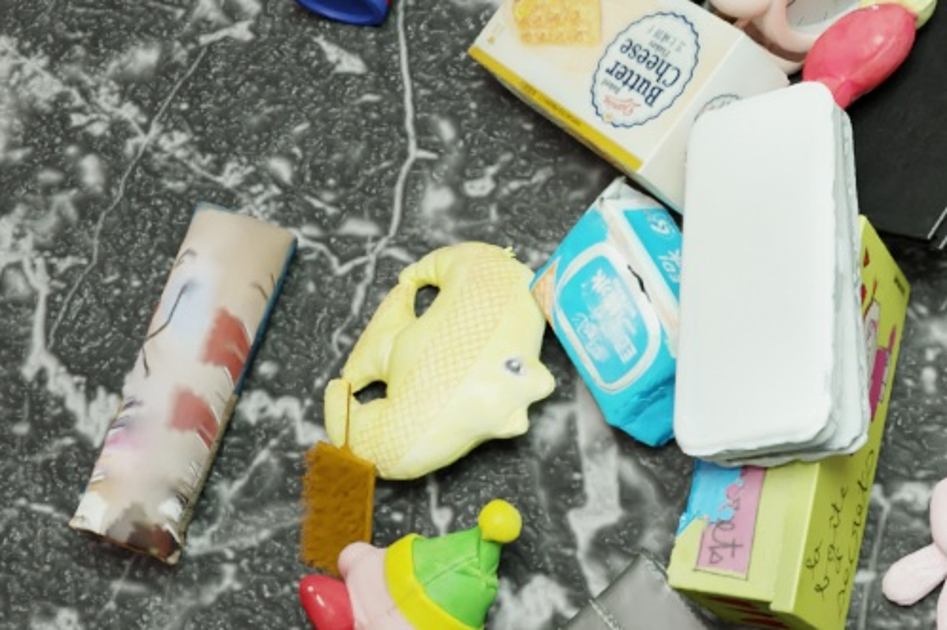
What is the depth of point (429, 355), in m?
1.055
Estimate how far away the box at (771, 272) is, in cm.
91.7
